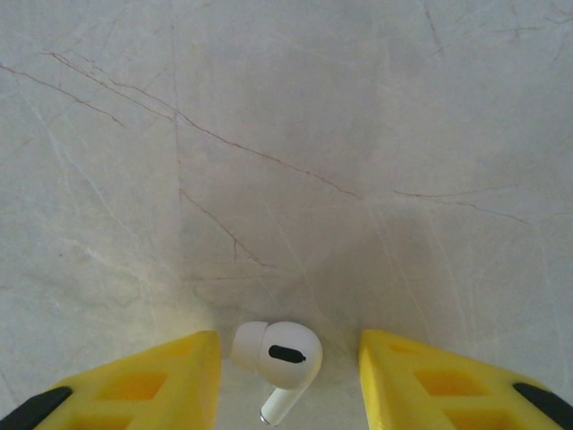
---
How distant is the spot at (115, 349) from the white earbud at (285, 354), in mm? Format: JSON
{"answer_mm": 50}
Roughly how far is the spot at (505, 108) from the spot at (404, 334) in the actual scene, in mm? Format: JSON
{"answer_mm": 58}
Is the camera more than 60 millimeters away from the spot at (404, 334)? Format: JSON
{"answer": true}
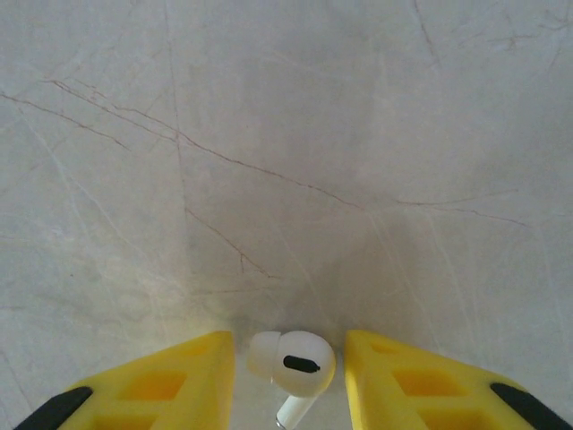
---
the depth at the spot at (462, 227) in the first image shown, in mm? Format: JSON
{"answer_mm": 81}
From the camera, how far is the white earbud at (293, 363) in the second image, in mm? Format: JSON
{"answer_mm": 85}
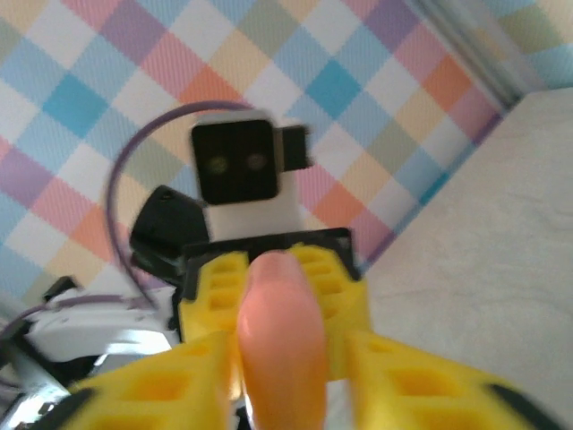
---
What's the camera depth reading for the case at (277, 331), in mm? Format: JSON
{"answer_mm": 78}
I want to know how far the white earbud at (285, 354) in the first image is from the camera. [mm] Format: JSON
{"answer_mm": 83}
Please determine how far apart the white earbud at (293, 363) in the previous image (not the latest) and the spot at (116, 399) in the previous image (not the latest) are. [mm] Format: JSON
{"answer_mm": 40}
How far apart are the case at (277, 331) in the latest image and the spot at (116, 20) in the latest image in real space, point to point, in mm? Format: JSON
{"answer_mm": 726}
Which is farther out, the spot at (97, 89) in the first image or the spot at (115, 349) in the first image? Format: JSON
{"answer": "spot at (115, 349) in the first image"}
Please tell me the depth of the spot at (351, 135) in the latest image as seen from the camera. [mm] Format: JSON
{"answer_mm": 732}
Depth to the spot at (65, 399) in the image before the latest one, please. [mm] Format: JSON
{"answer_mm": 60}
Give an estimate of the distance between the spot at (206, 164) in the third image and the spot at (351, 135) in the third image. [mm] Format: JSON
{"answer_mm": 612}
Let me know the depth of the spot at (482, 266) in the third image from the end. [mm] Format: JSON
{"answer_mm": 84}
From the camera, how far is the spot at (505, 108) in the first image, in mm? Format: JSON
{"answer_mm": 73}
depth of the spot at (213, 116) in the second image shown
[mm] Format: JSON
{"answer_mm": 77}
